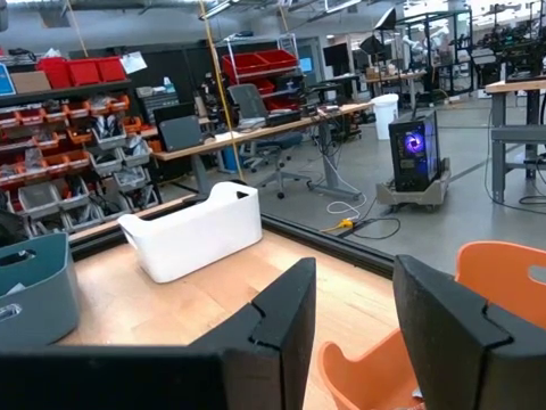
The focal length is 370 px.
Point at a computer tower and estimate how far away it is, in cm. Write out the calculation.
Position in the image: (413, 131)
Edge pixels: (412, 117), (418, 190)
Size in pixels = sqrt((418 - 412)^2 + (190 - 117)^2) = 73 px
True size ≈ 54.0 cm
Depth = focal length * true size / size in pixels = 370 * 54.0 / 73 = 273.7 cm
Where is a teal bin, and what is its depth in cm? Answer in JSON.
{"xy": [24, 313], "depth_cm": 40.1}
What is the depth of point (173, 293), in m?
0.492
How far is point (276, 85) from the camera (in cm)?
516.5
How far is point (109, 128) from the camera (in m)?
2.519
